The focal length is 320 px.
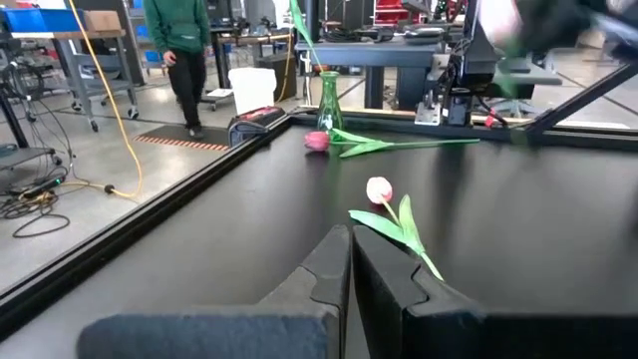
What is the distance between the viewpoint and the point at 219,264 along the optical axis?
0.330 m

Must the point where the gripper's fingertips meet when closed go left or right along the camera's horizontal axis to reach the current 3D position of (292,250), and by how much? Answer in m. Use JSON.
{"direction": "left", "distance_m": 0.042}

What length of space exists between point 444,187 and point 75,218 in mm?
2226

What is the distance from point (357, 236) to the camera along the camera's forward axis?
0.093m

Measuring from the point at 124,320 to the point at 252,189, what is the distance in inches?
17.57

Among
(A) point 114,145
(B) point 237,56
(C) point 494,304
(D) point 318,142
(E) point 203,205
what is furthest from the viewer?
(B) point 237,56

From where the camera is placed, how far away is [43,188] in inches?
88.72

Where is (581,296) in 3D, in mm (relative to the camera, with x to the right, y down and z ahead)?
(228, 100, 280)

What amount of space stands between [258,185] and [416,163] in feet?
0.852

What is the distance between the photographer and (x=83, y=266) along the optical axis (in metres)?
0.323

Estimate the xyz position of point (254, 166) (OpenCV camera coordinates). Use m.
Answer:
(-0.115, -0.028, 0.552)

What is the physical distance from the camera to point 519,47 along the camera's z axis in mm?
354

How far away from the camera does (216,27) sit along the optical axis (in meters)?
3.746

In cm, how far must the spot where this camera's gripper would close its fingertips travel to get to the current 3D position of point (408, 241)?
24.0

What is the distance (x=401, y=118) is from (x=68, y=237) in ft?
6.328

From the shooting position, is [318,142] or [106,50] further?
[106,50]

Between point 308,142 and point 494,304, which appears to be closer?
point 494,304

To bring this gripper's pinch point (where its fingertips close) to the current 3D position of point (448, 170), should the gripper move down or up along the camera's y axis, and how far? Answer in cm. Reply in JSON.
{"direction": "up", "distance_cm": 3.9}

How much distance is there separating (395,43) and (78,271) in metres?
0.981

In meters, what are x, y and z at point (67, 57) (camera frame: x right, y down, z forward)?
(-2.626, -1.289, 3.289)

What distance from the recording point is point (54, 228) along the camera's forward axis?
72.12 inches

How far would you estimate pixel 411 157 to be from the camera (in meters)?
0.559

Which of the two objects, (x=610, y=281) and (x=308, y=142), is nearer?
(x=610, y=281)

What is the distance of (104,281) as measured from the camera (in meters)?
0.313

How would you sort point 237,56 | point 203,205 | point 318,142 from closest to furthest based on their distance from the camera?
point 203,205, point 318,142, point 237,56

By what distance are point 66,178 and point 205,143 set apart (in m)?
1.092

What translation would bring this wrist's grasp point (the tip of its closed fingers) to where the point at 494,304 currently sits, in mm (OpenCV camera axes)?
(137, 85, 163)
